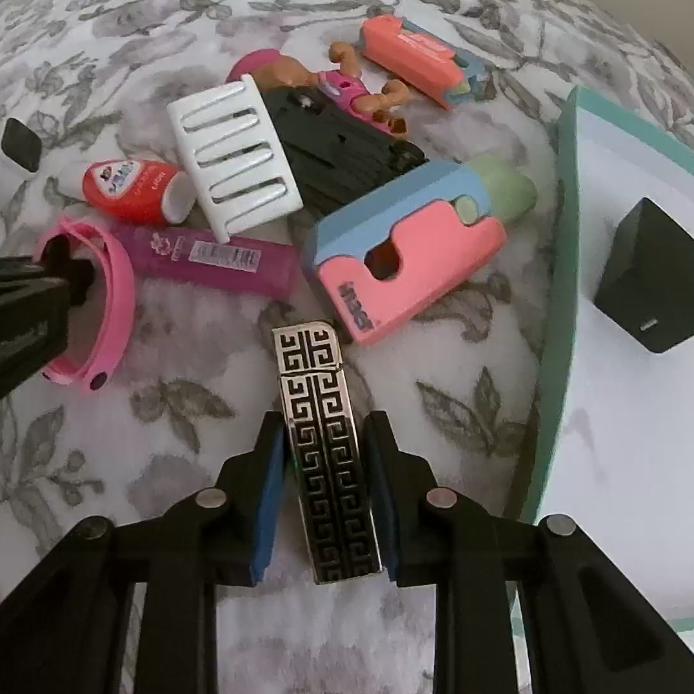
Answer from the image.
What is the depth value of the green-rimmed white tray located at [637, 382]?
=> about 122 mm
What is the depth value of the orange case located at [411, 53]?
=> about 164 mm
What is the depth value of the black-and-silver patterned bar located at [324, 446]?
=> about 107 mm
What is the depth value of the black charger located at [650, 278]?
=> about 106 mm
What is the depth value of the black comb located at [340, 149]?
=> about 134 mm
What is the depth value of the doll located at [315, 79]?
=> about 144 mm
